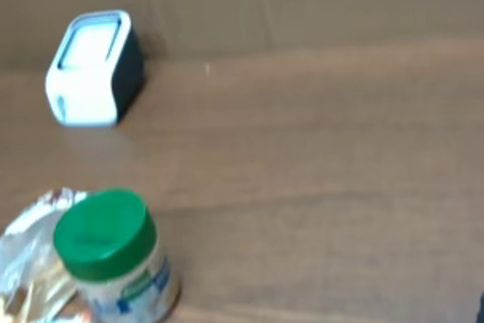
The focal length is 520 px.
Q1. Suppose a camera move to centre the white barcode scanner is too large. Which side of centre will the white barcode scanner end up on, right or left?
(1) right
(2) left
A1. 1

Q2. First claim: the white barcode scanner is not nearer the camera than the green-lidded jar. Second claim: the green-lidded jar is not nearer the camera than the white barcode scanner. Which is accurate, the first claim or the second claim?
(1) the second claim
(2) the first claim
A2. 2

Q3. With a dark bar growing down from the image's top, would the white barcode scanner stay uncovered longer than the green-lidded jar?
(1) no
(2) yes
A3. 1

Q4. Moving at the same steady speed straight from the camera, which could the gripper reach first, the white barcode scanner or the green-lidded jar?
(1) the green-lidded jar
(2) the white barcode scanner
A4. 1

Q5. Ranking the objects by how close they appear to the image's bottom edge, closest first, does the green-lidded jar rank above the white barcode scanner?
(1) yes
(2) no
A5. 1

